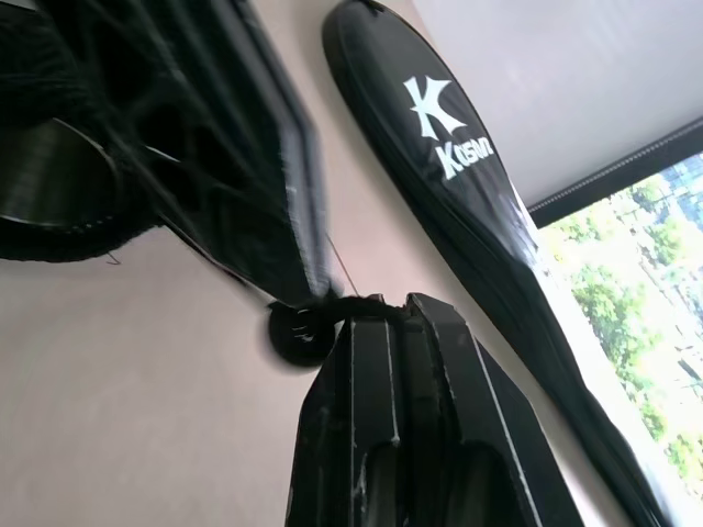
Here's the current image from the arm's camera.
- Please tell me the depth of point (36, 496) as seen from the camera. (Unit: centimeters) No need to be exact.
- 14 centimeters
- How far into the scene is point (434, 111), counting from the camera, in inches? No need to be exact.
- 15 inches
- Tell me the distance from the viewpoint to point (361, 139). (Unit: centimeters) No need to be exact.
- 35 centimeters
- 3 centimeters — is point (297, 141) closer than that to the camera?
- nope
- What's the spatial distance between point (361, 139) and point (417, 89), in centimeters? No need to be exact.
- 7 centimeters
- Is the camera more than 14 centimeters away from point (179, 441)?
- yep
